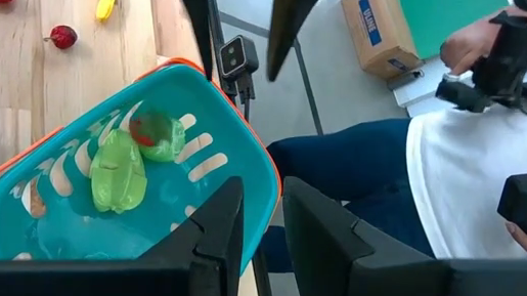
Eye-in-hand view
Input: In the real world, how wide is the green toy pepper at <119, 182>? Round it.
Output: Around 4 centimetres.
Input: What's the overall length of the green toy pepper at <119, 182>? Round it.
Output: Around 7 centimetres.
Input: How far does the green toy pepper at <119, 182> lie from the point of view of this shot? Round it.
Output: Around 28 centimetres.
